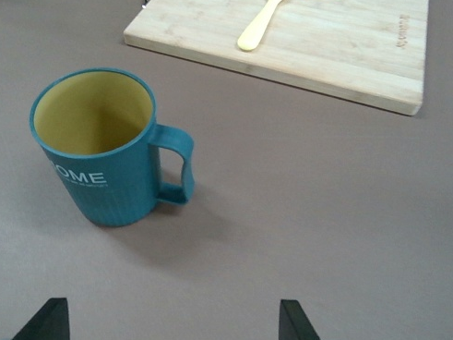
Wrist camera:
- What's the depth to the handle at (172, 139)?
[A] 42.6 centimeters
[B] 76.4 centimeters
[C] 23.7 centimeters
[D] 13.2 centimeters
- C
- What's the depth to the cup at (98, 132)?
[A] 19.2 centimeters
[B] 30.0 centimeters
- B
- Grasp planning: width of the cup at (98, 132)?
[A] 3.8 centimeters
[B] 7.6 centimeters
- B
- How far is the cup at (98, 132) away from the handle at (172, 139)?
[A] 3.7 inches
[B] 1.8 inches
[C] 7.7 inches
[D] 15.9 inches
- A
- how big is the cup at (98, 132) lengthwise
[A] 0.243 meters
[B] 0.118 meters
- B
